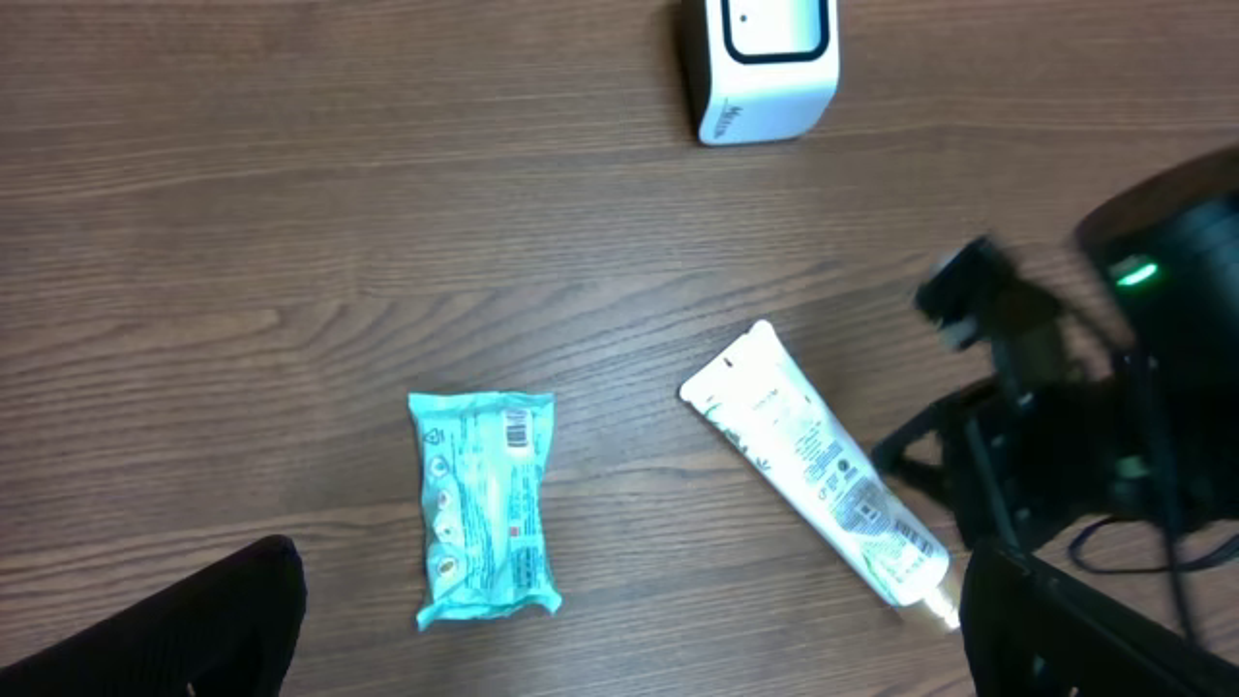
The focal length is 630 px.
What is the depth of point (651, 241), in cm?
42.7
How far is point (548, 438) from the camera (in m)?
0.381
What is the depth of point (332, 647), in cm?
34.8
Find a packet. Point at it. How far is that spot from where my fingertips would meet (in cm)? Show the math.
Where the fingertips would meet: pixel (617, 573), depth ≈ 9.5 cm
Packet: pixel (484, 432), depth ≈ 36.7 cm
Forward = object depth − fingertip depth = 36.7 − 9.5 = 27.2 cm
Right of the fingertips ≈ -8.0 cm
Down from the fingertips ≈ 1.4 cm
Straight-line distance = √(forward² + right² + down²) = √(27.2² + (-8.0)² + 1.4²) = 28.4 cm
